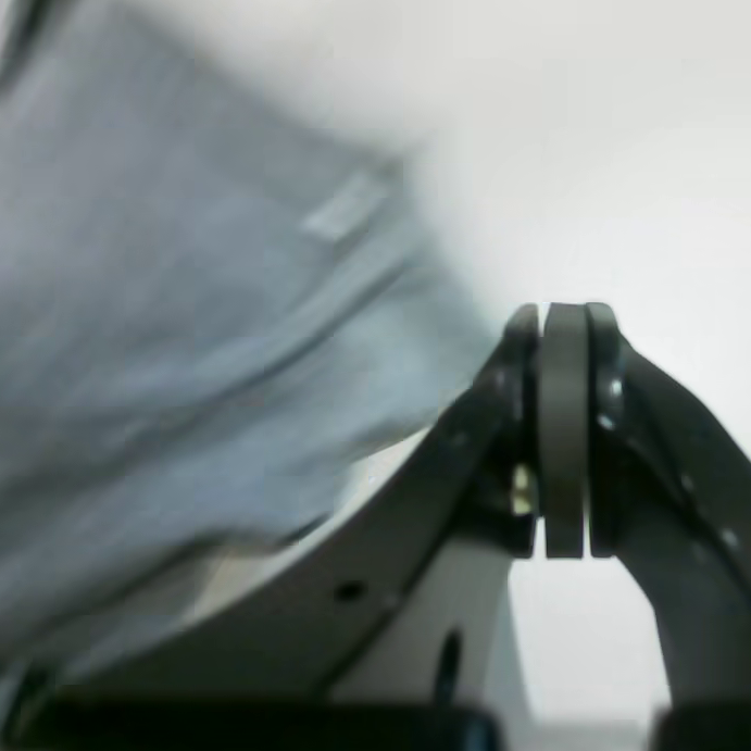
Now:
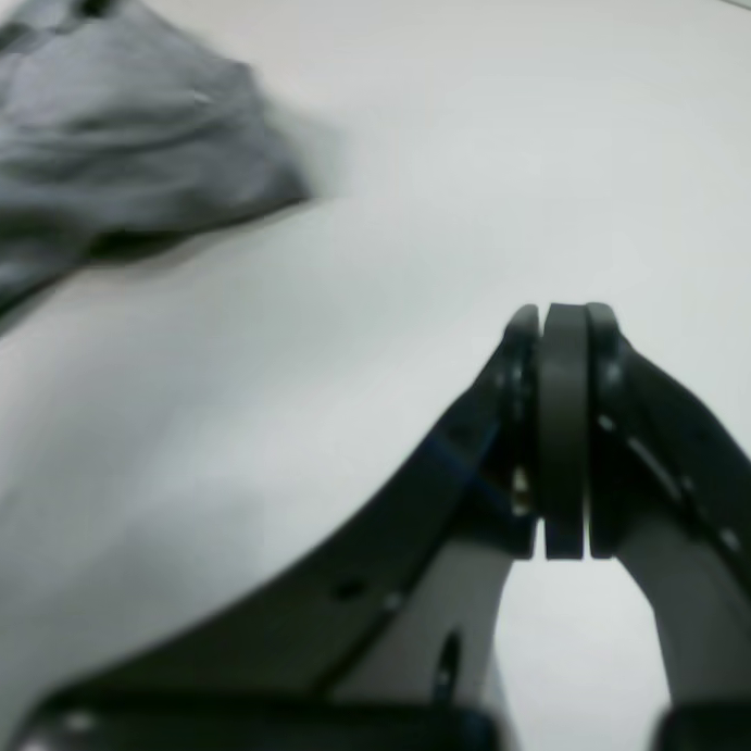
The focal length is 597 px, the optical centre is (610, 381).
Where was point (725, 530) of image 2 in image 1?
on the gripper
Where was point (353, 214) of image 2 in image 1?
[295, 28]
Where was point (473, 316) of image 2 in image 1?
[472, 206]
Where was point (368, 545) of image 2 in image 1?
on the gripper
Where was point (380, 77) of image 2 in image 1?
out of view
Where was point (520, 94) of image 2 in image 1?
out of view
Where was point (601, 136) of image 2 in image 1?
out of view
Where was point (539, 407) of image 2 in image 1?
on the gripper
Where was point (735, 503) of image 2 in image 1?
on the gripper
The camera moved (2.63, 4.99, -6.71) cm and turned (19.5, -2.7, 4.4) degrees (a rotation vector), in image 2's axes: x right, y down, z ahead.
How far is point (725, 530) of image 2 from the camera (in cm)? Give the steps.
Match in image 1: it moves with the camera, so can't triangulate
Depth by eye ≈ 6.5 cm
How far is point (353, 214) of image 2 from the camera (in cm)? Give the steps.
Match in image 1: (295, 28)
Lens distortion: small
With the camera's turn undone = (295, 28) rotated by (-19.5, 2.7, -4.4) degrees = (349, 288)
Shift in y = 288 - 214 = 74 px
Pixels from centre = 288 - 381 = -93 px
Depth = (focal length × move down - pixels from centre × move ahead) / shift = (597 × 4.99 - (-93) × (-6.71)) / 74 = (2979.03 - 624.03) / 74 = 2355 / 74 = 31.8 cm
